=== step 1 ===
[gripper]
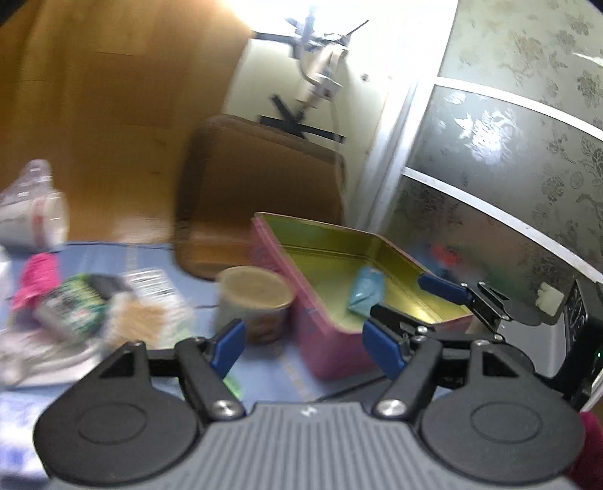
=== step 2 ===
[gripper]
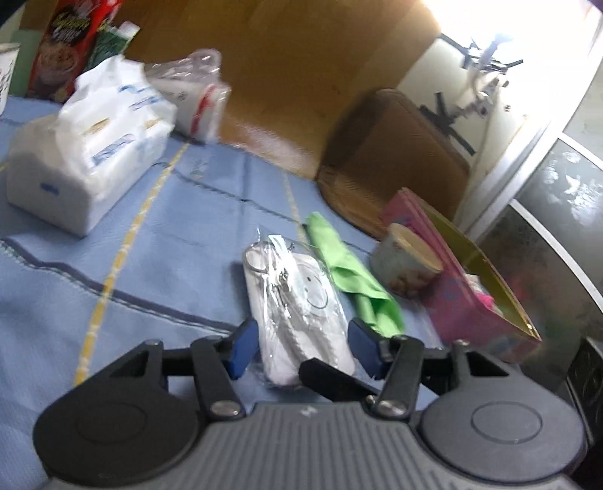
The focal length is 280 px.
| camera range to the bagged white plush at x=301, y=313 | 7 inches |
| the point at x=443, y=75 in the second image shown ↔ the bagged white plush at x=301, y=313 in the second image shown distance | 23 inches |
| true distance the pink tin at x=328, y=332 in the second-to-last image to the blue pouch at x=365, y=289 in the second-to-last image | 8 inches |
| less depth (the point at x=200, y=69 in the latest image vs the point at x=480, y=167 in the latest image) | the point at x=200, y=69 in the latest image |
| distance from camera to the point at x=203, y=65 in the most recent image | 13 inches |
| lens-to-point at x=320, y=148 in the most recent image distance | 20 inches |
